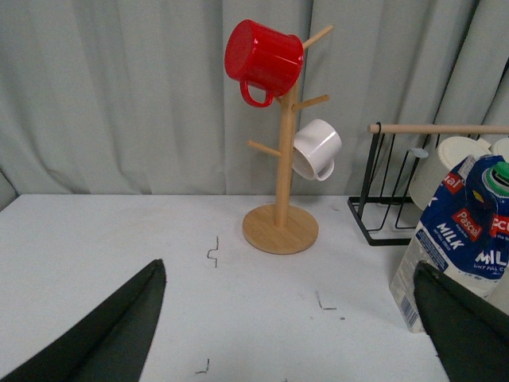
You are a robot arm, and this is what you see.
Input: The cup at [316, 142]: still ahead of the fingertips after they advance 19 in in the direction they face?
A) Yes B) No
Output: B
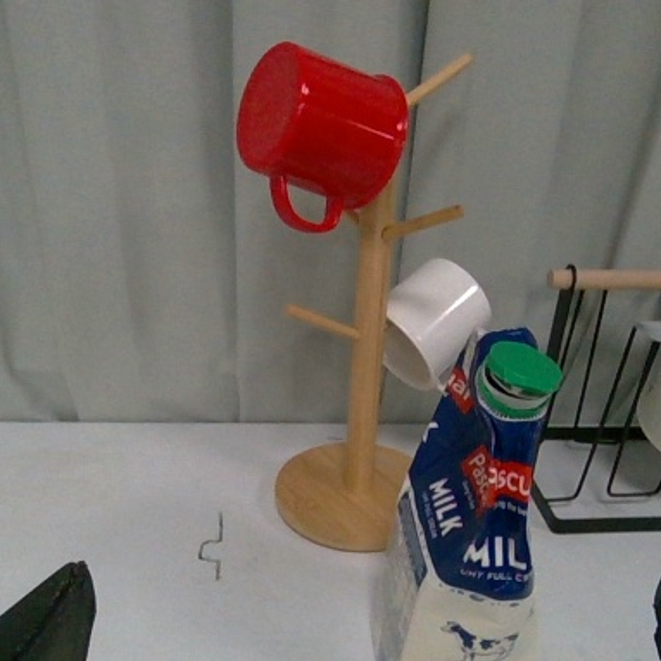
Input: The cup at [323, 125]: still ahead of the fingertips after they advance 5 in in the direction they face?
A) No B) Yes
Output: B
